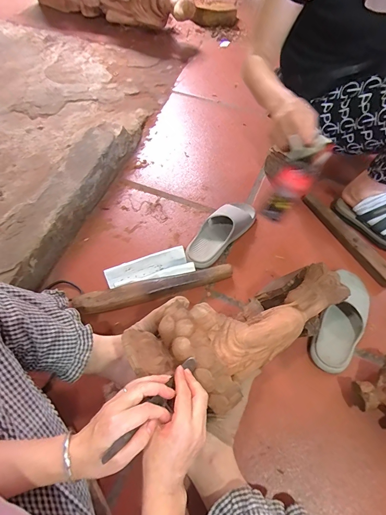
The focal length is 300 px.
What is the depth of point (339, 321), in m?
0.669
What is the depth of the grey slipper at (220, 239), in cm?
84.0
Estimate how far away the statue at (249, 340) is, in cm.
53.7
